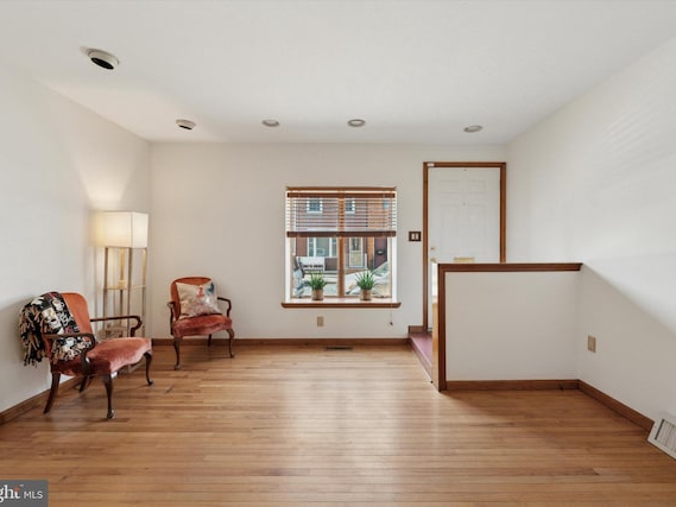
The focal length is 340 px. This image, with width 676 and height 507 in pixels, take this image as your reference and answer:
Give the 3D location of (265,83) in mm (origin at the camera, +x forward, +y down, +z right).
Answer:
(2721, -1353, -573)

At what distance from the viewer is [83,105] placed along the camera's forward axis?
3189mm

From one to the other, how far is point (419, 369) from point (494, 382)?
72 centimetres

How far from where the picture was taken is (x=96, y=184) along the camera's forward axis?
3.41m

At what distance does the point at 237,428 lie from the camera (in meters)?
2.38

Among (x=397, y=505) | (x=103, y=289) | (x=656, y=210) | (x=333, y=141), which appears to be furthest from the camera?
(x=333, y=141)

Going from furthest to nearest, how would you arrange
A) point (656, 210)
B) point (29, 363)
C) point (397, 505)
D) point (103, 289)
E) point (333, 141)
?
point (333, 141)
point (103, 289)
point (29, 363)
point (656, 210)
point (397, 505)

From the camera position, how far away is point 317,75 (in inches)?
102

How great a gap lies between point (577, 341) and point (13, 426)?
4.43m

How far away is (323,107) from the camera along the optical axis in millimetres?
3164

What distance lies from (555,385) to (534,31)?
2765mm

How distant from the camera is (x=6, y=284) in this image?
2.49 metres

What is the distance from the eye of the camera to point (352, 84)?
2.72 m

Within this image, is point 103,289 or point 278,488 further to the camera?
point 103,289

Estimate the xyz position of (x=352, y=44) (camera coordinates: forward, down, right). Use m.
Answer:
(2.18, -1.34, 0.09)

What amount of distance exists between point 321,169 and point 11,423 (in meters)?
3.60

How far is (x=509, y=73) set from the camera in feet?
8.24

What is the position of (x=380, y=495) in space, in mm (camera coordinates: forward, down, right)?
(1708, 1220, 218)

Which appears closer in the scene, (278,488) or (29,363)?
(278,488)

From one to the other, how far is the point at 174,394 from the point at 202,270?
1.72m

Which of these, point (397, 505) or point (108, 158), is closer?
point (397, 505)

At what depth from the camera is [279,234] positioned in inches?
170

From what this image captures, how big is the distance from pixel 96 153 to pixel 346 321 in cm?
322
